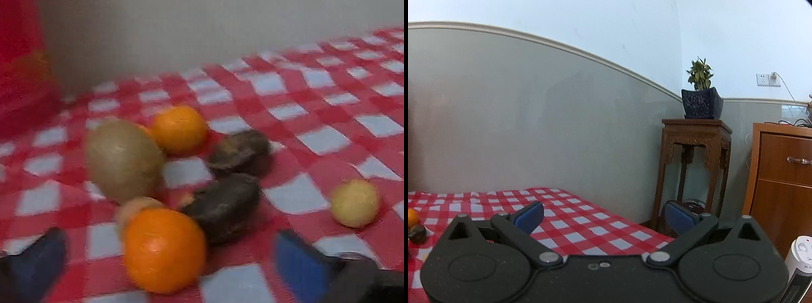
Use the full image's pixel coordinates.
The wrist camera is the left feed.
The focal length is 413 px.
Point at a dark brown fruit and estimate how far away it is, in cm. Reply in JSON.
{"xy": [224, 207], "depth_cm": 19.6}
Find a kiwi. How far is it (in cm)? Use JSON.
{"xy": [123, 160], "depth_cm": 24.1}
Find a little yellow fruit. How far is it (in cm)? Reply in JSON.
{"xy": [354, 202], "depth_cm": 19.2}
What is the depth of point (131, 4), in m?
0.522
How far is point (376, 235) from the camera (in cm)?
18.9
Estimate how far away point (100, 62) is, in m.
0.543
